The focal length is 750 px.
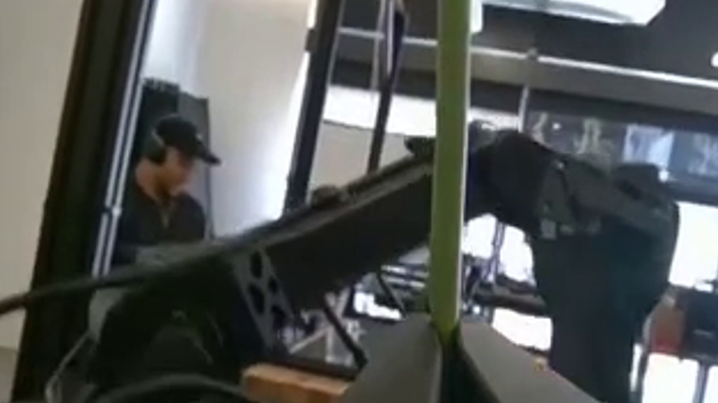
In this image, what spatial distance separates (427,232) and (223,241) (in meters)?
0.097

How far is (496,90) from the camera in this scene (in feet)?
15.024

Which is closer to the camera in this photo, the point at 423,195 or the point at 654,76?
the point at 423,195

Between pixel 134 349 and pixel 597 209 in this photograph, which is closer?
pixel 134 349

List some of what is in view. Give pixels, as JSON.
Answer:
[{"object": "person", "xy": [170, 179]}]

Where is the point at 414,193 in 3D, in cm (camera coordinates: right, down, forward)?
(2.7, -0.4, 35.8)

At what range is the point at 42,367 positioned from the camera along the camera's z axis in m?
0.459

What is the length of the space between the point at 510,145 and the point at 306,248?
117 mm

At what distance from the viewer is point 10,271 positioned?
163.19 inches

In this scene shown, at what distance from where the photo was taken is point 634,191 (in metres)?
0.389

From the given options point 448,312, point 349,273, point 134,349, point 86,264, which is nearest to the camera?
point 448,312

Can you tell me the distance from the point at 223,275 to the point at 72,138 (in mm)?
202

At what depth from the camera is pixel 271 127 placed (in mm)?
4821

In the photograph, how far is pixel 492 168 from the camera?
372 millimetres

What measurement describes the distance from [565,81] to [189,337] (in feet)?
14.704

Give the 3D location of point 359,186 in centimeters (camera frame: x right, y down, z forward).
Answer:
(0.0, -0.7, 36.2)

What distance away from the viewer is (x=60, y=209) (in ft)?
1.516

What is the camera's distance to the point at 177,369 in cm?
29.9
